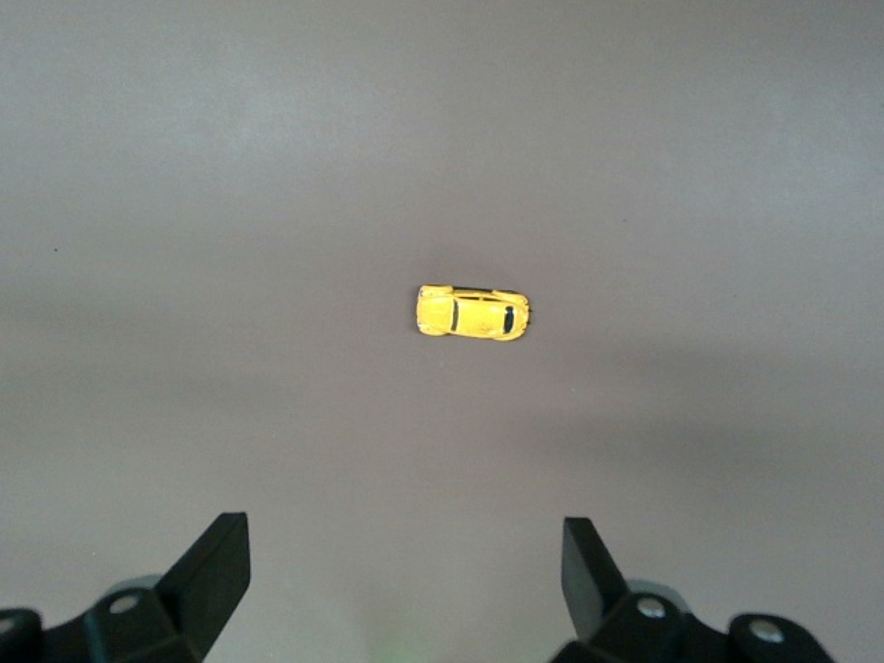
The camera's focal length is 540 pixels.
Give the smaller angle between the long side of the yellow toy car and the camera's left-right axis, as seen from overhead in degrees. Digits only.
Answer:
3
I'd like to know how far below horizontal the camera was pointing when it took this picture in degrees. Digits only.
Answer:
76
